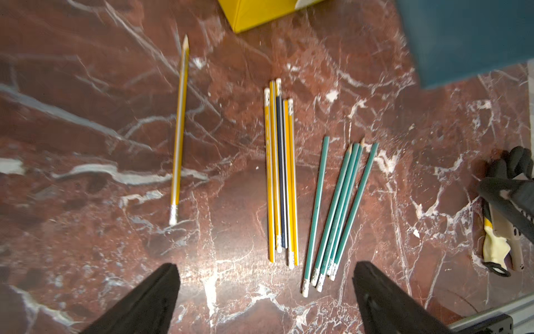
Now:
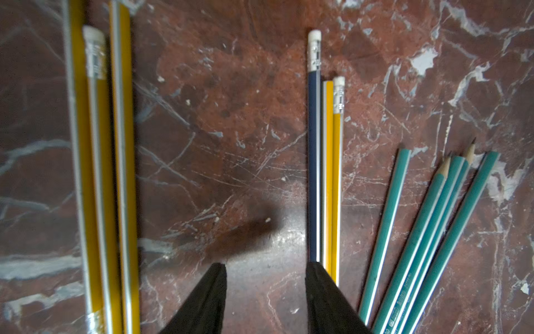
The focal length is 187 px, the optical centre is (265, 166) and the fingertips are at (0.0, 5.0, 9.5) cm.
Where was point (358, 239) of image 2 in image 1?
[307, 185]
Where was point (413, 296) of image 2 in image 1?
[341, 225]
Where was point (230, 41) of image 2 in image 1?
[241, 81]
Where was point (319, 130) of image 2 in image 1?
[281, 122]
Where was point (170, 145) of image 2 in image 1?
[211, 124]
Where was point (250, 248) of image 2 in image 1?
[247, 182]
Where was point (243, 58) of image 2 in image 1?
[246, 88]
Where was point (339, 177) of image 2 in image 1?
[293, 147]
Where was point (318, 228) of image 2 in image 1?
[283, 175]
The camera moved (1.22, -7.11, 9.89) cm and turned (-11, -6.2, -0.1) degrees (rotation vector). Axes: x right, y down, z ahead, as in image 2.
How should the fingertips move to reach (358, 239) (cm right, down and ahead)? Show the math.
Match in image 1: (307, 185)
Lens distortion: small
Without the rotation = (307, 185) rotated by (11, 6.2, 0.1) degrees = (329, 149)
Parallax in y = 149 - 239 = -90 px
Pixels from centre = 149 - 166 = -17 px
Depth = (focal length · move down - pixels from centre · move ahead) / parallax = (187 · (-7.11) - (-17) · 9.89) / (-90) = (-1329.57 - (-168.13)) / (-90) = -1161.44 / (-90) = 12.9 cm
Right of the camera ≈ 6.4 cm
Down from the camera ≈ 4.7 cm
From the fingertips = (right, down, depth) - fingertips = (6.4, 4.7, 12.9) - (0.0, 5.0, 9.5) = (6.4, -0.3, 3.4) cm
Between the fingers? no
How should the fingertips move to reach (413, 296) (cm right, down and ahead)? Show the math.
Match in image 1: (341, 225)
Lens distortion: small
Without the rotation = (341, 225) rotated by (11, 6.2, 0.1) degrees = (362, 189)
Parallax in y = 189 - 296 = -107 px
Pixels from centre = 189 - 166 = 23 px
Depth = (focal length · move down - pixels from centre · move ahead) / parallax = (187 · (-7.11) - 23 · 9.89) / (-107) = (-1329.57 - 227.47) / (-107) = -1557.04 / (-107) = 14.6 cm
Right of the camera ≈ 11.6 cm
Down from the camera ≈ 9.5 cm
From the fingertips = (right, down, depth) - fingertips = (11.6, 9.5, 14.6) - (0.0, 5.0, 9.5) = (11.6, 4.5, 5.1) cm
Between the fingers? no
